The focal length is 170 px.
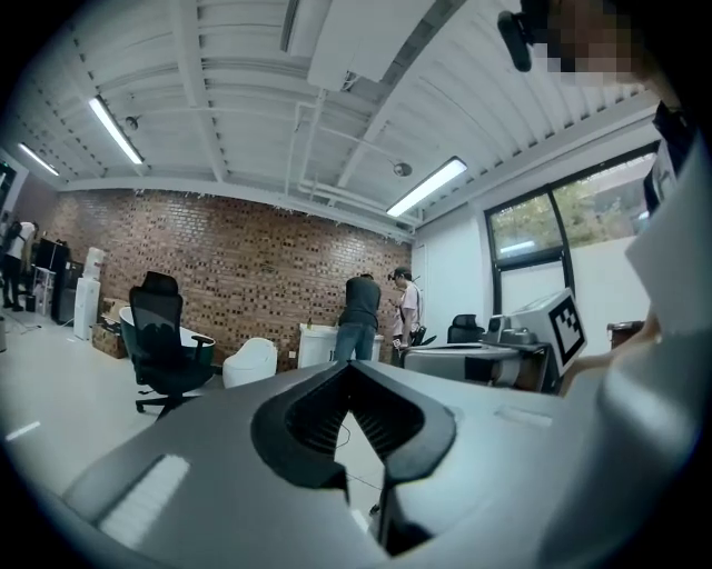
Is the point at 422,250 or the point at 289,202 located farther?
the point at 422,250

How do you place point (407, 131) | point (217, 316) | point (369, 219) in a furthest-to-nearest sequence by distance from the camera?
point (369, 219) → point (217, 316) → point (407, 131)

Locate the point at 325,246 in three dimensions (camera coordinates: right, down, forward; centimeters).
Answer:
(-37.8, -54.4, 244.9)

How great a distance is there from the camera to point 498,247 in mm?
1809

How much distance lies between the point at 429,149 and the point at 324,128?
1170 millimetres

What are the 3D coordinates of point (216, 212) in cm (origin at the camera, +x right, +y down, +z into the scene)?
(-188.2, -98.2, 188.8)

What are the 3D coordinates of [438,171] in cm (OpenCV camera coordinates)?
(85.4, -108.0, 134.9)

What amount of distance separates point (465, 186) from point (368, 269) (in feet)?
6.25

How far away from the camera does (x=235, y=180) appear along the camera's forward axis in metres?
2.05

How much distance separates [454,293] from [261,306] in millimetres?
2610

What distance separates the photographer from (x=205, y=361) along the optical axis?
1323mm

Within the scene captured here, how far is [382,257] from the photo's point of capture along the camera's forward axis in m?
2.81

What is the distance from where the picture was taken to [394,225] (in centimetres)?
304.0

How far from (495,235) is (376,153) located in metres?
1.90

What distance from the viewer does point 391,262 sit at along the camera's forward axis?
2870mm

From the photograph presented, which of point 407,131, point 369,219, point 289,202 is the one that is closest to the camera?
point 407,131

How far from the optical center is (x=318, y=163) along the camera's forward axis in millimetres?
1917

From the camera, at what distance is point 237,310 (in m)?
1.90

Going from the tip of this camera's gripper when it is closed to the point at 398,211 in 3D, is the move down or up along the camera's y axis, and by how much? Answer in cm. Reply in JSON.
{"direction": "up", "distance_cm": 102.2}

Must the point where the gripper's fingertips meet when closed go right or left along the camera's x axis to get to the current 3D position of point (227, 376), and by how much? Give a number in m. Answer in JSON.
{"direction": "left", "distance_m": 1.159}

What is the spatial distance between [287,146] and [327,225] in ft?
4.03

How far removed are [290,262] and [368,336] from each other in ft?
4.68

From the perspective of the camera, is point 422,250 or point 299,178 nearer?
point 299,178

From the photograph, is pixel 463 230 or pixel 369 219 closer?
pixel 463 230

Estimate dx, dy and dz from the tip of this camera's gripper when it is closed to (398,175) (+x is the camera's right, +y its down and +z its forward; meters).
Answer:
(0.486, -1.165, 1.415)

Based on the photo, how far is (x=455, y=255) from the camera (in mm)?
2177

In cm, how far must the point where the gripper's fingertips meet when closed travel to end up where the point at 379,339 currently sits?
209.9
